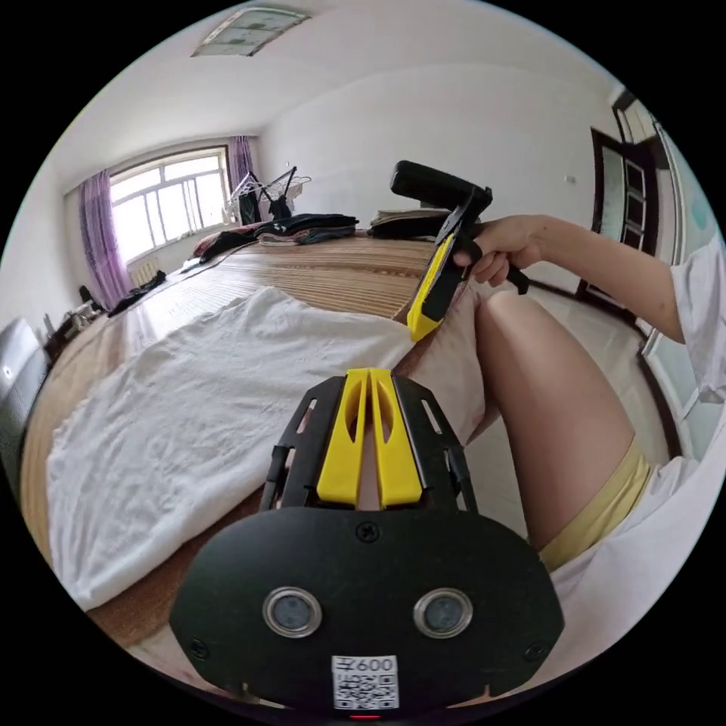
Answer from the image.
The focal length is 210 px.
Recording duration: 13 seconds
<question>Estimate the camera's range to the point at (x=249, y=327).</question>
<answer>31.4 cm.</answer>
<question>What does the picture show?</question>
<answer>A fisheye view of a room where someone holds a black and yellow gripper near a white cloth spread on a wood-toned striped surface, with folded clothes and a window behind.</answer>
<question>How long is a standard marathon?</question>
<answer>A standard marathon is about 42.2 kilometres, or 26.2 miles, long.</answer>
<question>Which is closer to where the photo was taken from, the point at (x=204, y=364) or the point at (x=272, y=190)?</question>
<answer>The point at (x=204, y=364).</answer>
<question>Which is further into the scene, the white short sleeve at (x=204, y=408) or the point at (x=333, y=272)?</question>
<answer>The point at (x=333, y=272).</answer>
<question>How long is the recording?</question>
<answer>The recording is 13 seconds long.</answer>
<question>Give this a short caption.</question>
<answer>Black and yellow grippers are held near a white cloth in a bright room.</answer>
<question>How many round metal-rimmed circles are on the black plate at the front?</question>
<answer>There are two round metal-rimmed circles on the plate.</answer>
